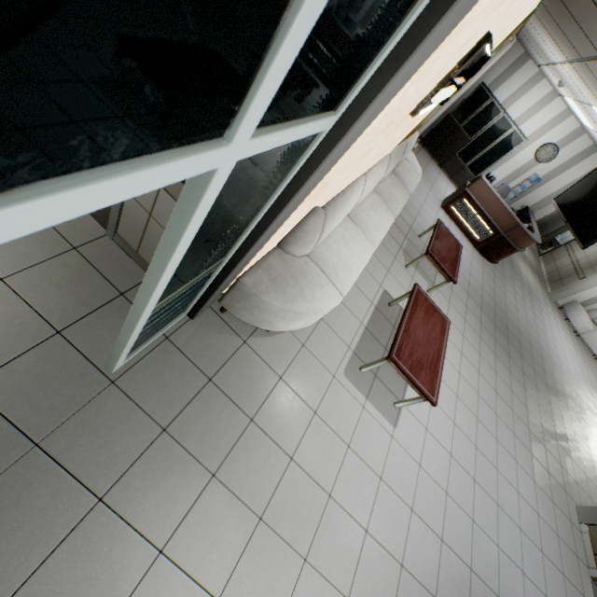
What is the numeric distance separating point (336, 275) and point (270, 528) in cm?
226

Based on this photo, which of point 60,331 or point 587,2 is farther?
point 587,2

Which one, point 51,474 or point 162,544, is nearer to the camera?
point 51,474

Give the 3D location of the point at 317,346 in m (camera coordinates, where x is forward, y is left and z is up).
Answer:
(3.40, -0.22, -0.55)

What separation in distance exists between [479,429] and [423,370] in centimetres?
210

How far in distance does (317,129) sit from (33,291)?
7.30 ft

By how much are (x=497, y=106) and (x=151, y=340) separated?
11337mm

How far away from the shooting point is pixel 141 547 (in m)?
1.83

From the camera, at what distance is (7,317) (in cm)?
194

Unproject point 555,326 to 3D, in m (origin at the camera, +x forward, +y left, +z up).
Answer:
(10.00, -8.61, -0.95)

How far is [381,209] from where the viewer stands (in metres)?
4.50

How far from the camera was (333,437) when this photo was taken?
298 centimetres

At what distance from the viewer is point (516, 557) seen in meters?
3.77

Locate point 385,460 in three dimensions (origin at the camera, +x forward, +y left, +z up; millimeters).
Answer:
(3236, -946, -1755)

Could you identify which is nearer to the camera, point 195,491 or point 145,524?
point 145,524

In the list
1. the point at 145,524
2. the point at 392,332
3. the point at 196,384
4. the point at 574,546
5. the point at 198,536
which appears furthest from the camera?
the point at 574,546

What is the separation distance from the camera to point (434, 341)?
3.88 metres

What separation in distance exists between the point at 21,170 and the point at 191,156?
0.98 ft

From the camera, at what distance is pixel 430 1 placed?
936 millimetres

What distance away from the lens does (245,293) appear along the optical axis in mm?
2482

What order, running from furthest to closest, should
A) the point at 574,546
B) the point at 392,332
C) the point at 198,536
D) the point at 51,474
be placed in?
the point at 574,546 > the point at 392,332 > the point at 198,536 > the point at 51,474

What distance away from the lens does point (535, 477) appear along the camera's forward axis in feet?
16.1

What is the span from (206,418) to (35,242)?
1847 millimetres
